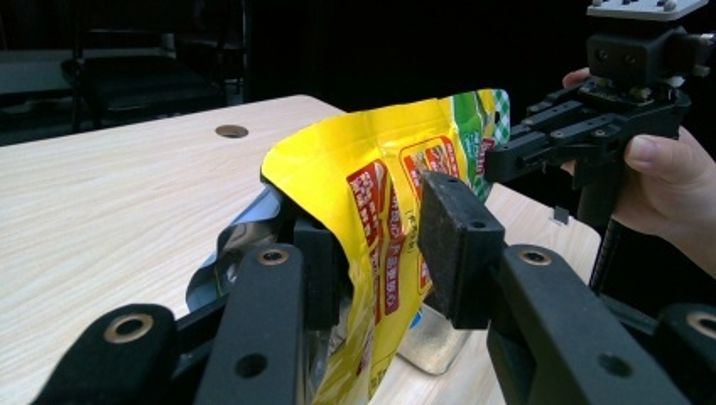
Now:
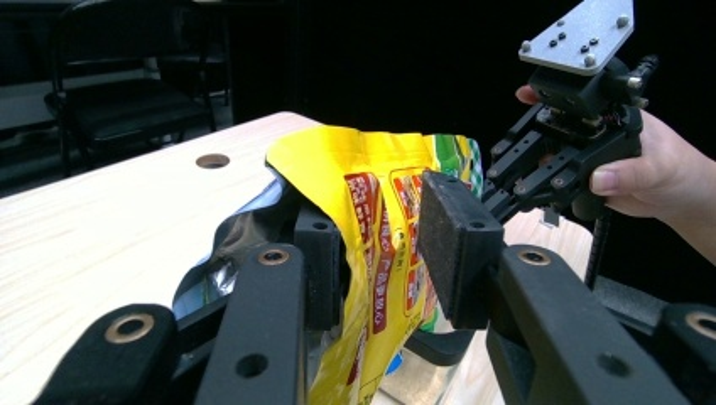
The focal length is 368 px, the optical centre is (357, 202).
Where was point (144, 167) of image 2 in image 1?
[164, 130]
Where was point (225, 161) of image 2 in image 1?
[243, 132]
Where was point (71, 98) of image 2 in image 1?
[88, 67]
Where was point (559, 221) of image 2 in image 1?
[568, 221]
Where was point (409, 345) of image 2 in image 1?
[429, 301]
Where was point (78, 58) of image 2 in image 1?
[100, 26]
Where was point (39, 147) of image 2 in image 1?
[48, 116]
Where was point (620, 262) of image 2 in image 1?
[617, 279]
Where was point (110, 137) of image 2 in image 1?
[124, 108]
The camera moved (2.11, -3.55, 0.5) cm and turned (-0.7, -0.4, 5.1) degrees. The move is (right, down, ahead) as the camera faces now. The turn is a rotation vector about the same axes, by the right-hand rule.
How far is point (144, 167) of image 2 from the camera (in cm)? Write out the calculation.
Match in image 1: (164, 130)
Lens distortion: small
Without the rotation = (164, 130) rotated by (0.7, 0.4, -5.1) degrees = (161, 143)
Shift in y = 143 - 167 = -24 px
Pixels from centre = 143 - 202 = -59 px
Depth = (focal length * move down - pixels from centre * move ahead) / shift = (368 * (-3.55) - (-59) * 0.5) / (-24) = (-1306.4 - (-29.5)) / (-24) = -1276.9 / (-24) = 53.2 cm
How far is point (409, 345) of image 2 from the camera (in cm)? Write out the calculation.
Match in image 1: (429, 301)
Lens distortion: small
Without the rotation = (429, 301) rotated by (0.7, 0.4, -5.1) degrees = (440, 289)
Shift in y = 289 - 345 = -56 px
Pixels from centre = 289 - 202 = 87 px
Depth = (focal length * move down - pixels from centre * move ahead) / shift = (368 * (-3.55) - 87 * 0.5) / (-56) = (-1306.4 - 43.5) / (-56) = -1349.9 / (-56) = 24.1 cm
